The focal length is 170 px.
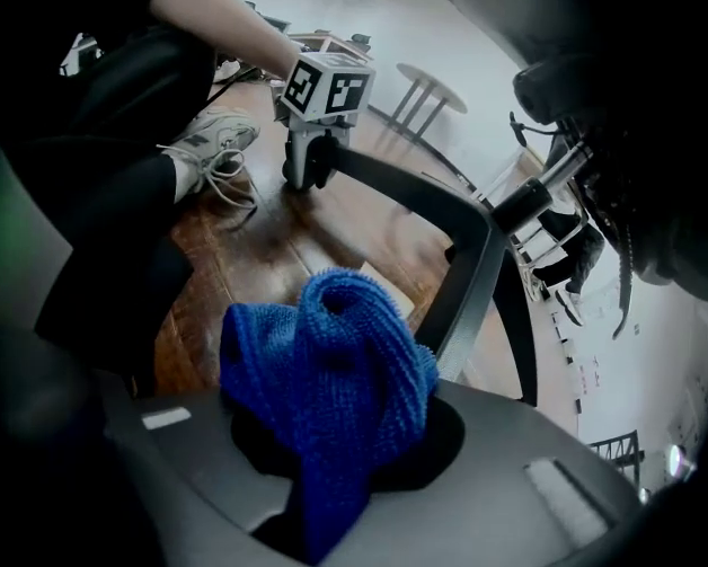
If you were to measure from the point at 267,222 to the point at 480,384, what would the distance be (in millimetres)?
481

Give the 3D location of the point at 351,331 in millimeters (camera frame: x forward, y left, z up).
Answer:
(78, 1, -23)

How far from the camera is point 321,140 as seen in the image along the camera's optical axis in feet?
0.679

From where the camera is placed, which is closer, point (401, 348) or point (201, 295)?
point (401, 348)

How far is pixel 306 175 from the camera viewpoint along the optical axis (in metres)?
0.242

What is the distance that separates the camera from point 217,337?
13.7 cm

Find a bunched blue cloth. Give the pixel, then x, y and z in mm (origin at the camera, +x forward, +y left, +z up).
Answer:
[332, 381], at (70, 10, -45)

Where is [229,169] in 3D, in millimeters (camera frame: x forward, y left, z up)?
(239, 236, 214)

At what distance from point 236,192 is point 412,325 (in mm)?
357

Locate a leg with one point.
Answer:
[468,277]

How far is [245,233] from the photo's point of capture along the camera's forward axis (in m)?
0.203

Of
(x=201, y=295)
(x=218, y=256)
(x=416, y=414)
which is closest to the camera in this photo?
(x=416, y=414)

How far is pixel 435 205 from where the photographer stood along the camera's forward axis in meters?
0.205

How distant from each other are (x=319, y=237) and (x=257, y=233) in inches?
3.65

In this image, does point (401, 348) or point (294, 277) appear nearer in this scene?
point (401, 348)

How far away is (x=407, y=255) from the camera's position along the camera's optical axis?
0.340m

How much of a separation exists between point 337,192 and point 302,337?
1.156 ft

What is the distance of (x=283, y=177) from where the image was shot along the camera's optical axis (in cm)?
29.4

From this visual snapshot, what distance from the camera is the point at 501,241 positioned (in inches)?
6.88
